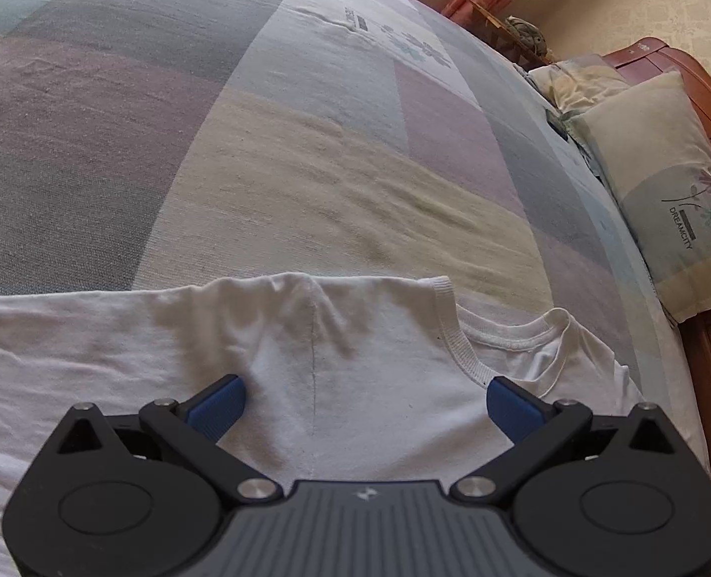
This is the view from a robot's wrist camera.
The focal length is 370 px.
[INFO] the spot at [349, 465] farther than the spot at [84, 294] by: 3 cm
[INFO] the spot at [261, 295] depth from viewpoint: 17 cm
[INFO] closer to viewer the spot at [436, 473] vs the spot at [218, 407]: the spot at [218, 407]
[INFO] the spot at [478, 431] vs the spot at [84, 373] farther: the spot at [478, 431]
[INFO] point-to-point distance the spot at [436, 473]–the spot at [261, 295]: 14 cm
